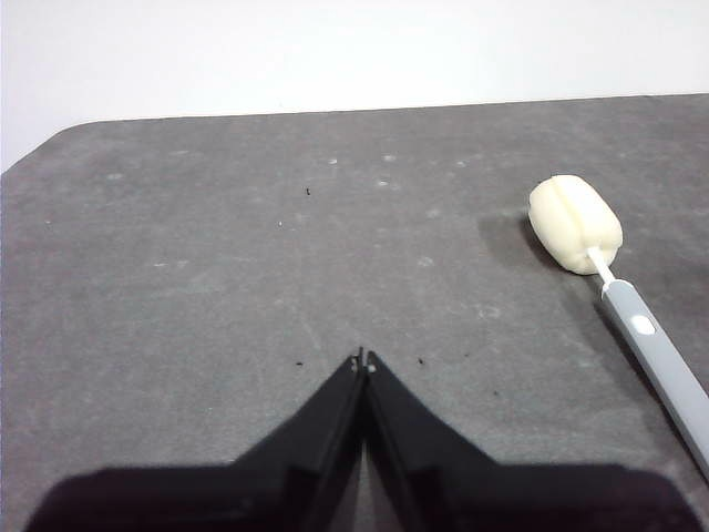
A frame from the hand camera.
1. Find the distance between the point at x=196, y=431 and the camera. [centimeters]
25.8
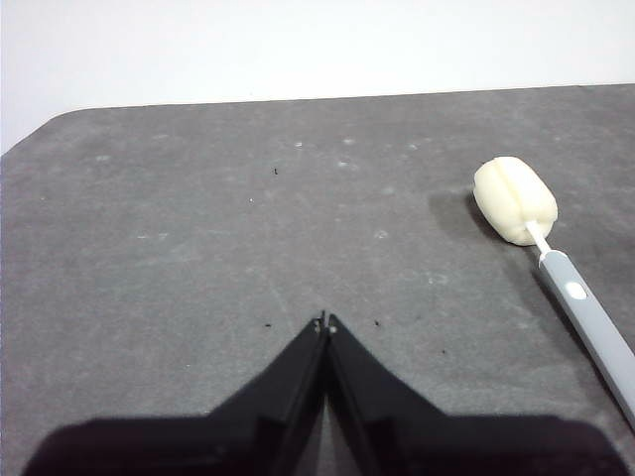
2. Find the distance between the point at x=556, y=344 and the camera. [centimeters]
27.8
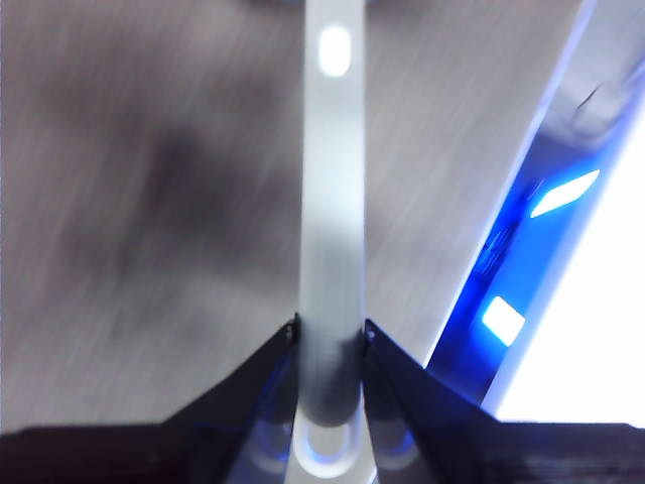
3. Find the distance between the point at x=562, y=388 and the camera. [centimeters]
22.5
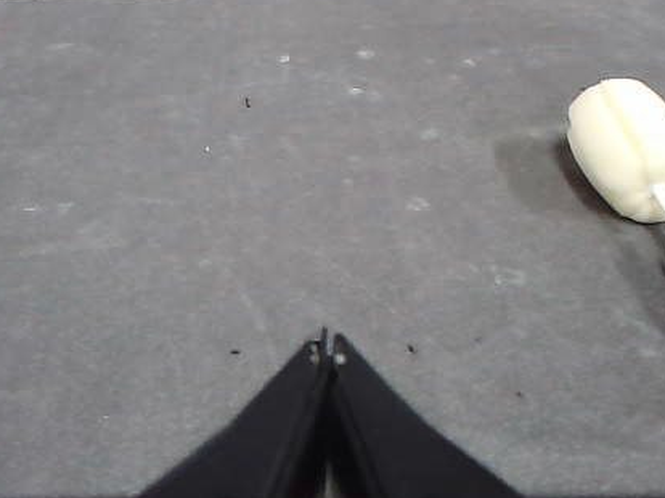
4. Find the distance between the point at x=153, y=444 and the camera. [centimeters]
26.3
